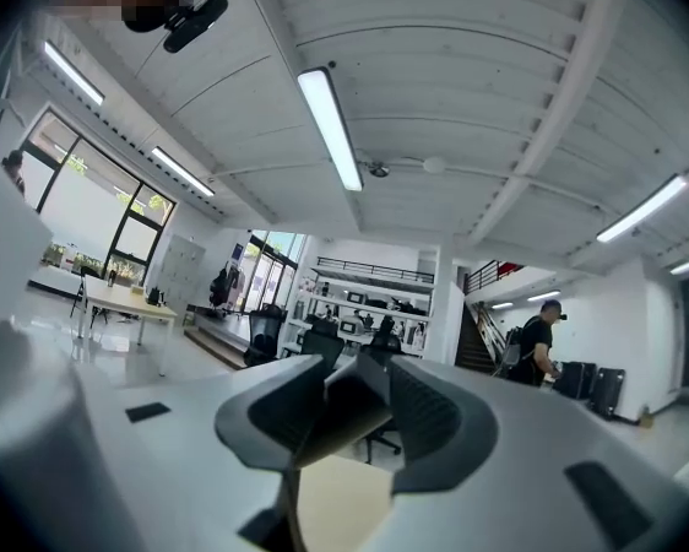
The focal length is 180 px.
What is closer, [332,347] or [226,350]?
[332,347]

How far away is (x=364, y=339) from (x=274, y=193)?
2.600 m

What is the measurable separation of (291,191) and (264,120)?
1.208 meters

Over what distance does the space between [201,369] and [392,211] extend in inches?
136.81

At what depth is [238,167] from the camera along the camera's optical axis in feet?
7.342

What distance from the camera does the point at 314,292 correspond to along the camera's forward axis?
287.7cm

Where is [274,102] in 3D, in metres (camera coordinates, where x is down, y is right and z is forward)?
(-1.530, -0.661, 1.212)

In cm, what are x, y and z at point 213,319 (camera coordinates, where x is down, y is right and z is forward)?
(106.3, -313.8, 393.4)

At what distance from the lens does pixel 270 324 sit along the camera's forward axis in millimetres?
2277

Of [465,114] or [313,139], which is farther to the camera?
[313,139]

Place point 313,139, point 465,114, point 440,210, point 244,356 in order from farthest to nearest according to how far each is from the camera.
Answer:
point 440,210 → point 244,356 → point 313,139 → point 465,114

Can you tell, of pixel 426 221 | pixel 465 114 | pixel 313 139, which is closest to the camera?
pixel 465 114

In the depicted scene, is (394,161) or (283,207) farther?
(283,207)

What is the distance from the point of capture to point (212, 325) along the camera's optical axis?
133.57 inches

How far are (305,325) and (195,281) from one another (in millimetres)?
3037

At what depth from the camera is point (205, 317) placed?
3.806m

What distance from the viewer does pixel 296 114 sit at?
1321mm

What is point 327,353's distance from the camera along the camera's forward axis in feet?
6.237

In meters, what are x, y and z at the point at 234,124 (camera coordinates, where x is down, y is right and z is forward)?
(-1.616, -1.227, 1.494)

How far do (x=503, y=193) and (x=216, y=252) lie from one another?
5.684 m

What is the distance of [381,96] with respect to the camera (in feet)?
3.372

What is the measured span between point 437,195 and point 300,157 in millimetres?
1677

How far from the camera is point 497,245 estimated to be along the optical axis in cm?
237.1
